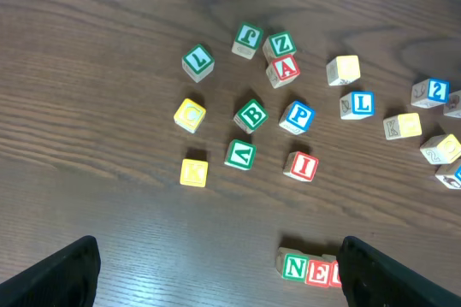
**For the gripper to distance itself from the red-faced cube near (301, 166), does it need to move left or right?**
left

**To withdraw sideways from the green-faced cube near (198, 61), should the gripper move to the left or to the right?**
right

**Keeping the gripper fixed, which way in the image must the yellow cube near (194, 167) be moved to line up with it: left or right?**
right

